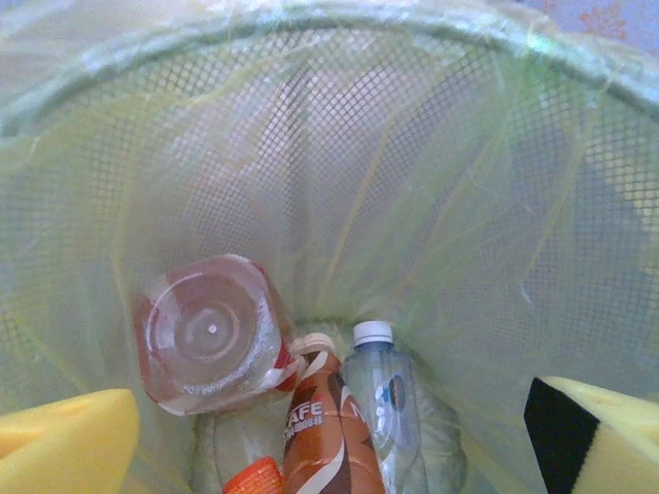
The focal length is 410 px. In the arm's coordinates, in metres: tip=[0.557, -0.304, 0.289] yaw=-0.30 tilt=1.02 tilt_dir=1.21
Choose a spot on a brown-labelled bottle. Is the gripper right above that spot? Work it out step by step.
Brown-labelled bottle: pixel (330, 437)
Where the gripper would land: (308, 460)
Error right in the image ~ 0.013 m
Error up in the image ~ 0.012 m
Image right, in the arm's axes = (cos(yaw), sin(yaw)) = (cos(-0.30), sin(-0.30)) = (0.955, -0.296)
Image up, in the arm's axes = (-sin(yaw), cos(yaw)) = (0.296, 0.955)
Move = error right * image right + error up * image up = 0.013 * (0.955, -0.296) + 0.012 * (0.296, 0.955) = (0.016, 0.008) m
New position = tip + move = (0.557, -0.304) + (0.016, 0.008) = (0.573, -0.296) m
Length of the move = sqrt(0.016**2 + 0.008**2) = 0.018 m
Lined up (within 0.02 m)? 0.018 < 0.02, so yes
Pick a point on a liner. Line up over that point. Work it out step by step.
Liner: pixel (463, 206)
Where the gripper would land: (308, 460)
Error right in the image ~ 0.072 m
Error up in the image ~ 0.103 m
Image right, in the arm's axes = (cos(yaw), sin(yaw)) = (cos(-0.30), sin(-0.30)) = (0.955, -0.296)
Image up, in the arm's axes = (-sin(yaw), cos(yaw)) = (0.296, 0.955)
Move = error right * image right + error up * image up = 0.072 * (0.955, -0.296) + 0.103 * (0.296, 0.955) = (0.099, 0.077) m
New position = tip + move = (0.557, -0.304) + (0.099, 0.077) = (0.656, -0.227) m
Length of the move = sqrt(0.099**2 + 0.077**2) = 0.125 m
Lined up before moving (within 0.02 m)? 0.125 >= 0.02, so no
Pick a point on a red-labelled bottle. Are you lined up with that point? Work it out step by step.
Red-labelled bottle: pixel (206, 334)
Where the gripper would land: (308, 460)
Error right in the image ~ -0.048 m
Error up in the image ~ 0.044 m
Image right, in the arm's axes = (cos(yaw), sin(yaw)) = (cos(-0.30), sin(-0.30)) = (0.955, -0.296)
Image up, in the arm's axes = (-sin(yaw), cos(yaw)) = (0.296, 0.955)
Move = error right * image right + error up * image up = -0.048 * (0.955, -0.296) + 0.044 * (0.296, 0.955) = (-0.033, 0.056) m
New position = tip + move = (0.557, -0.304) + (-0.033, 0.056) = (0.524, -0.248) m
Length of the move = sqrt((-0.033)**2 + 0.056**2) = 0.065 m
Lined up (within 0.02 m)? 0.065 >= 0.02, so no
